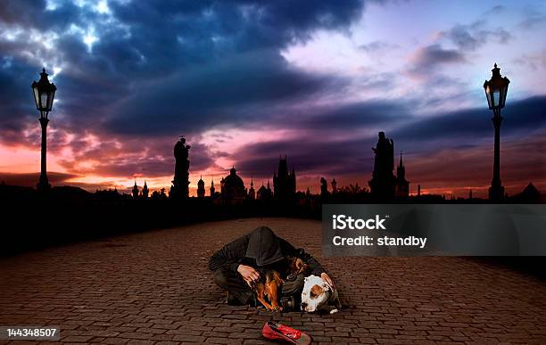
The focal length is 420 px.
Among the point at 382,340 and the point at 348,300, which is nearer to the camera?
the point at 382,340

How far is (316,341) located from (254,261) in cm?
180

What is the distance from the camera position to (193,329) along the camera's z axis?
5258 mm

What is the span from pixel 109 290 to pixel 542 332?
22.1 feet

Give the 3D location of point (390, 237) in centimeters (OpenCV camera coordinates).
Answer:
(484, 269, 1720)

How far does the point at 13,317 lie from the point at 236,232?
15.8 m

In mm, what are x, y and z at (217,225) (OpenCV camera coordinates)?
(-3734, 3525, 27922)

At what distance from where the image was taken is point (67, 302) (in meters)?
6.53

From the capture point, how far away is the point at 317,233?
69.1 ft

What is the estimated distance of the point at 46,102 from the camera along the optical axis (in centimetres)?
1348

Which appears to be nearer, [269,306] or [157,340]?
[157,340]

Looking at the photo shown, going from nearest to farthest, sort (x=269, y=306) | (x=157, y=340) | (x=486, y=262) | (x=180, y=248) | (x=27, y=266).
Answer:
1. (x=157, y=340)
2. (x=269, y=306)
3. (x=27, y=266)
4. (x=486, y=262)
5. (x=180, y=248)

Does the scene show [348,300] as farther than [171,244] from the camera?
No

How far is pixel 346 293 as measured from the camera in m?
7.39

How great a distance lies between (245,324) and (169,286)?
286cm

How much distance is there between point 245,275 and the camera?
240 inches

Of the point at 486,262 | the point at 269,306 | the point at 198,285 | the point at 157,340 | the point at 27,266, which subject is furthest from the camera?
the point at 486,262

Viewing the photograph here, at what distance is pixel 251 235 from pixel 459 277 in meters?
5.38

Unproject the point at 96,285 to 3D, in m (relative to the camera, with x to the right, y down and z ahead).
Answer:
(-3.31, 2.13, 7.82)

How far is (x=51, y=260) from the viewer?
1086cm

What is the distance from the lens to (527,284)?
27.5ft

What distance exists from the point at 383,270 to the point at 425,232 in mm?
6517

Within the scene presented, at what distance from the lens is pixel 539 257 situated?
9.97 m
